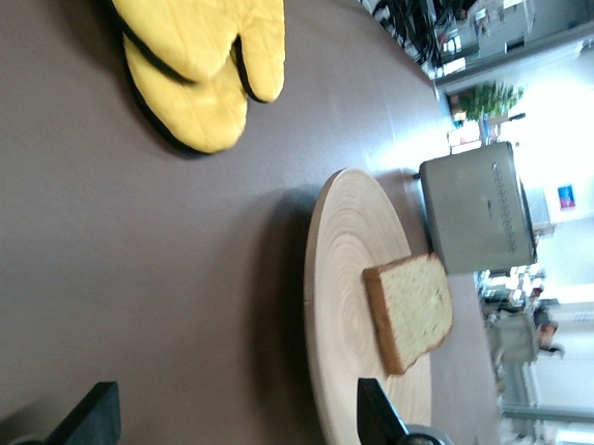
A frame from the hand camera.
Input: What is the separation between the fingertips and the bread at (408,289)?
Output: Distance from the claw tips to the bread at (408,289) is estimated at 346 millimeters.
